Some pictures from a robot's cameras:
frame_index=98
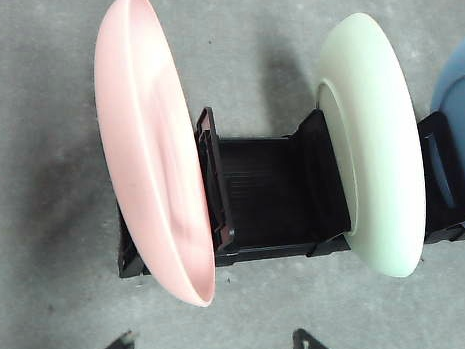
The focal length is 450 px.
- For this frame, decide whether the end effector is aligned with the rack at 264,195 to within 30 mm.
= no
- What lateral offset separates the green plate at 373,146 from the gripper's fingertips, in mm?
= 96 to the right
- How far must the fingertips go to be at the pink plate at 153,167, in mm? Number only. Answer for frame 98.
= 109
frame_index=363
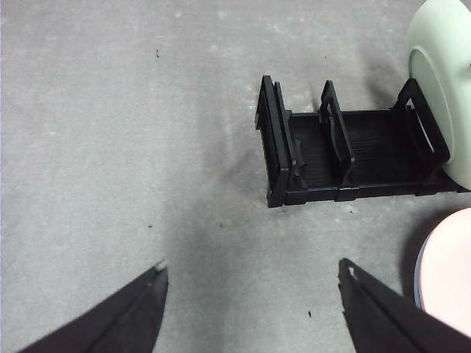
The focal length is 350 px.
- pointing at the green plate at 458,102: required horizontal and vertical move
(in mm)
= 169 to the right, 34 up
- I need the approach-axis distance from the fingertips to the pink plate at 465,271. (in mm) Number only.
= 207
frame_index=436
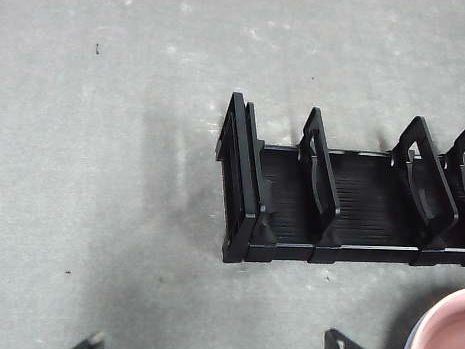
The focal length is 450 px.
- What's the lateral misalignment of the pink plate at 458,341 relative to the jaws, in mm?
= 199 to the right
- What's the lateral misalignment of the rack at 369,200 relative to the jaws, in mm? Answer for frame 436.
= 147 to the right
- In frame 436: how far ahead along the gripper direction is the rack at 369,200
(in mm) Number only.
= 316
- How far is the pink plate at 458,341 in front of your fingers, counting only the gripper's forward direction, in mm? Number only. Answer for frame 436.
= 218
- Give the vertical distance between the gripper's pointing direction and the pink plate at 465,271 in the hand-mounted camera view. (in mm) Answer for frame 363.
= 140 down
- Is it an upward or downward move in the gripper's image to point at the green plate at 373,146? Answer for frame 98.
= up
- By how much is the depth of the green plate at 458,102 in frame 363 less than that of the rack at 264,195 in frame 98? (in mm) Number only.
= 128
